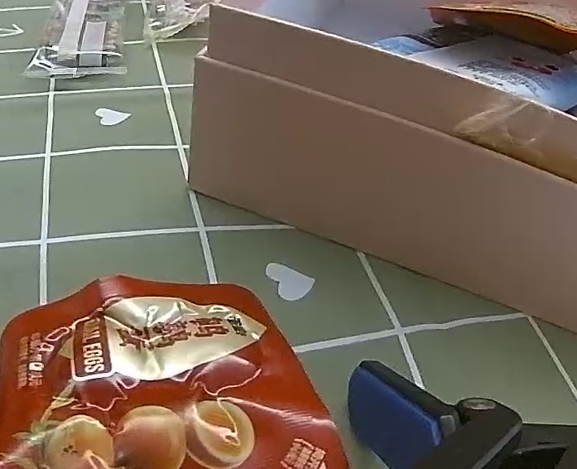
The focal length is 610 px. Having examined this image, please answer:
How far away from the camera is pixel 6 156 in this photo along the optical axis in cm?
21.0

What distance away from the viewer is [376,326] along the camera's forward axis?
0.177 metres

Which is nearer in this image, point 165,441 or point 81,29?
point 165,441

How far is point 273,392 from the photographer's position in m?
0.141

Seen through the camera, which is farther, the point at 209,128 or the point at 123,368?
the point at 209,128

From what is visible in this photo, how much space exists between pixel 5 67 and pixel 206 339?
187 millimetres

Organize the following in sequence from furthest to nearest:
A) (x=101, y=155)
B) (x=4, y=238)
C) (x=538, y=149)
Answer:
1. (x=101, y=155)
2. (x=4, y=238)
3. (x=538, y=149)

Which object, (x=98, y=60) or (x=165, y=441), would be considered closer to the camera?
(x=165, y=441)

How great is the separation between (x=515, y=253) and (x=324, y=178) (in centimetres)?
6.3

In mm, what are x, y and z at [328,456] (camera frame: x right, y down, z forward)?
(10, 48, 129)

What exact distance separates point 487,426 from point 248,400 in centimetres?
6.4

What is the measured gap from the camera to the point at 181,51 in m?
0.286

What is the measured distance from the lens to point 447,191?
0.175 meters

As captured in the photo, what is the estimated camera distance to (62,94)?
24.7 cm

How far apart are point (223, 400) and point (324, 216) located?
78 millimetres

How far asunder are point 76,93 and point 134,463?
0.178 meters

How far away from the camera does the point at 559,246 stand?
6.75 inches

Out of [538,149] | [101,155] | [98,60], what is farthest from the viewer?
[98,60]

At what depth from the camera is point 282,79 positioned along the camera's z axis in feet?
0.565

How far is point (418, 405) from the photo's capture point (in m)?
0.107

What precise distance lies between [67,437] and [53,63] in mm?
199

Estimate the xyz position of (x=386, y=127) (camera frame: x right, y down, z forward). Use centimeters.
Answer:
(2.8, -2.9, 16.9)

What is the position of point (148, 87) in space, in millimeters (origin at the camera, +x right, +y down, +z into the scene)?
(-60, -64, 258)
